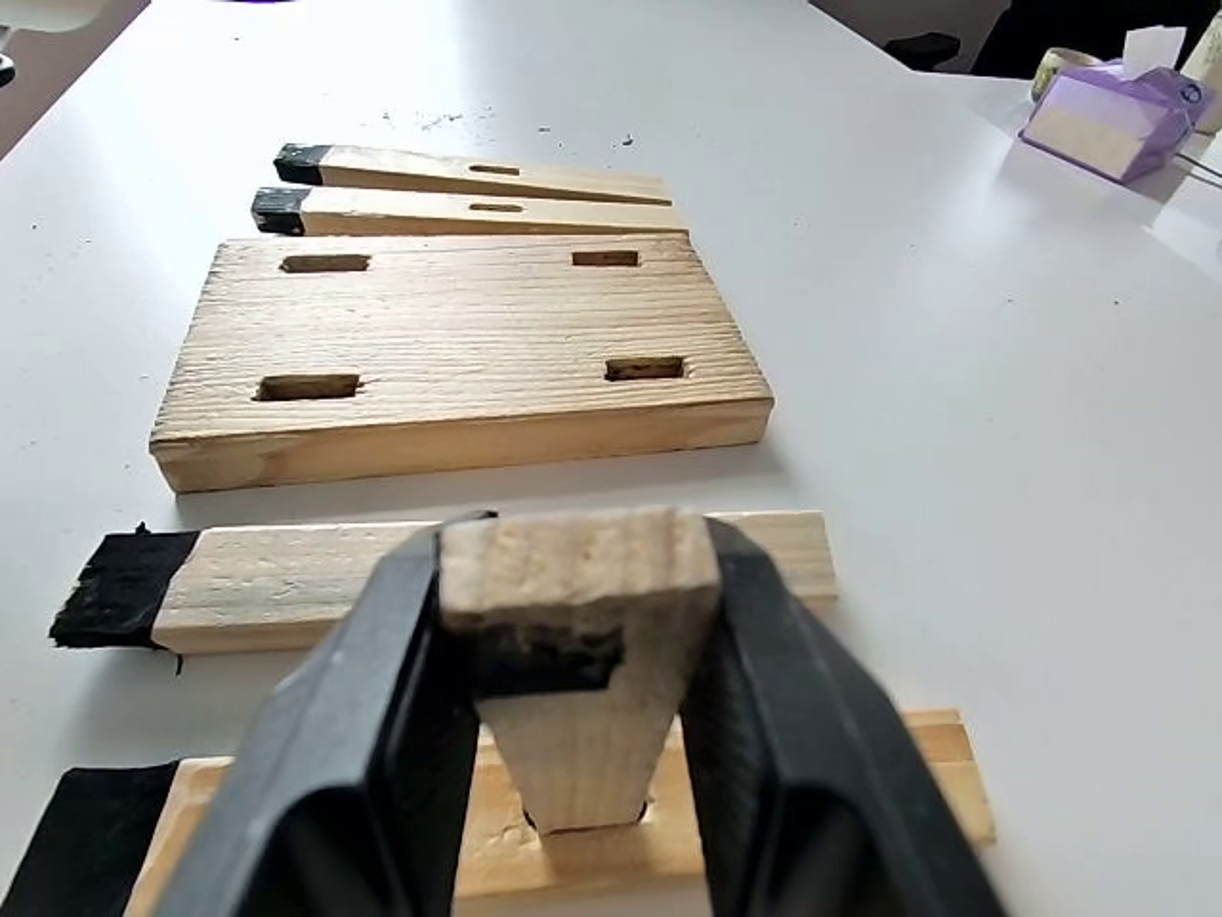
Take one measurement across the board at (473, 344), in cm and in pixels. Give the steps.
Physical size ≈ 20.5 cm
Edge pixels: (173, 369), (733, 324)
Size in the image = √((733 − 173)² + (369 − 324)²) = 562 px
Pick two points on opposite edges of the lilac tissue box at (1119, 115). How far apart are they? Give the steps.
Physical size ≈ 11.6 cm
Edge pixels: (1052, 82), (1180, 146)
Size in the image = √((1180 − 1052)² + (146 − 82)²) = 143 px
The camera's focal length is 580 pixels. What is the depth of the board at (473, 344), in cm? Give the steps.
Depth = focal length × physical size ÷ size in the image = 580 × 20.5 ÷ 562 = 21.2 cm
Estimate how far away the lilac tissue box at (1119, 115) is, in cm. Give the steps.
Depth = focal length × physical size ÷ size in the image = 580 × 11.6 ÷ 143 = 47.0 cm
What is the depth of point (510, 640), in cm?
6.6
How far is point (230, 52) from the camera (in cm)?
46.9
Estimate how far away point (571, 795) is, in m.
0.10
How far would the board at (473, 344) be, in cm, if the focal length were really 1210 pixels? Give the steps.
Depth = focal length × physical size ÷ size in the image = 1210 × 20.5 ÷ 562 = 44.1 cm
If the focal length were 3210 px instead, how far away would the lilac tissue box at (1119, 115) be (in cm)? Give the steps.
Depth = focal length × physical size ÷ size in the image = 3210 × 11.6 ÷ 143 = 260.4 cm
